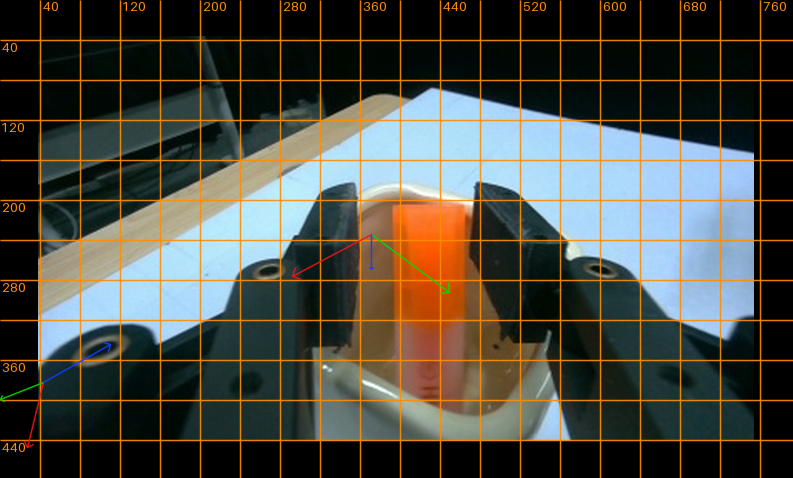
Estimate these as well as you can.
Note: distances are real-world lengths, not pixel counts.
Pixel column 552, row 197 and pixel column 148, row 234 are 0.350 meters apart.
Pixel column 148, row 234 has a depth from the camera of 0.311 meters.
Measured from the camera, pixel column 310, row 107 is 2.236 meters away.
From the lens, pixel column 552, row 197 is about 0.321 meters away.
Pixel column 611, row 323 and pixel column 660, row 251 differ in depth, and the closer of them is pixel column 611, row 323.
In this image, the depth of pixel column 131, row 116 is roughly 1.340 meters.
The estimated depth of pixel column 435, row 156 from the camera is 0.382 meters.
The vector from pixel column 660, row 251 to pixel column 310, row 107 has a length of 2.249 meters.
